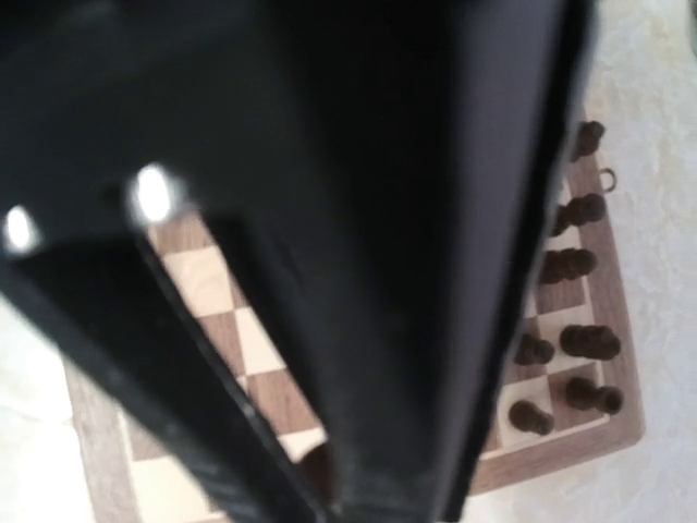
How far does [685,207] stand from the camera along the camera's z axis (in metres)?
0.318

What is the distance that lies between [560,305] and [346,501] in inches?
9.81

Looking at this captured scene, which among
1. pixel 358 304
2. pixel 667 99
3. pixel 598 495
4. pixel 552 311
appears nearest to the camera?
pixel 358 304

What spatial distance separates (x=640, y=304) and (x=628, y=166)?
0.276 feet

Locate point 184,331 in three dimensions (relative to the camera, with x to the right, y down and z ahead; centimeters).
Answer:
(-1.9, 0.8, 6.4)

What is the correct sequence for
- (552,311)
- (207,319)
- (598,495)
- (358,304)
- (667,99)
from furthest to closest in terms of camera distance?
(667,99) → (598,495) → (552,311) → (207,319) → (358,304)

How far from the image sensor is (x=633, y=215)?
31.2 centimetres

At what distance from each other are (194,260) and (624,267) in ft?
0.795

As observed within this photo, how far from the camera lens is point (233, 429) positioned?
0.212 ft

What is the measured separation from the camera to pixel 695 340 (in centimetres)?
31.2

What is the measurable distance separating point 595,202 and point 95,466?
0.849 feet

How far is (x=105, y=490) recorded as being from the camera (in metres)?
0.239

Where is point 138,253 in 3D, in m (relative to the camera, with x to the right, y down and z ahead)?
(-0.024, -0.001, 0.063)

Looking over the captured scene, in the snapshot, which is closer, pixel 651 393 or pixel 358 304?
pixel 358 304

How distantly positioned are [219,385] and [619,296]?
270mm

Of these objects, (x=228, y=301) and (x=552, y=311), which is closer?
(x=228, y=301)

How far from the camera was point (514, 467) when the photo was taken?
0.867ft

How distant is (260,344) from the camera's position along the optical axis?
9.97 inches

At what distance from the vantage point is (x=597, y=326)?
24.9 cm

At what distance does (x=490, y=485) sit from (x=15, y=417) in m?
0.246

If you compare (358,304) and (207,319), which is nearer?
(358,304)

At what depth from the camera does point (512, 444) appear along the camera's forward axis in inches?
10.43

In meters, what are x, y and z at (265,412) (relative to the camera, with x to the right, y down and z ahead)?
(-0.036, 0.070, 0.251)
